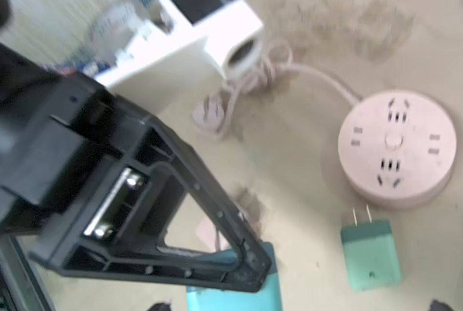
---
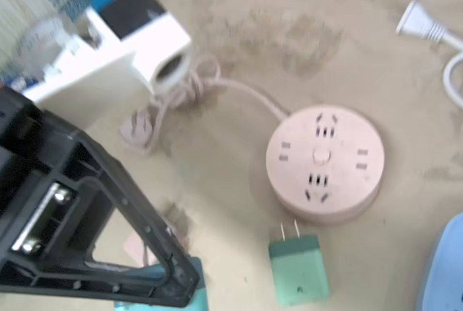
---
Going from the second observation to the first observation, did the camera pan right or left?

left

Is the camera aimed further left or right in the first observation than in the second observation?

left

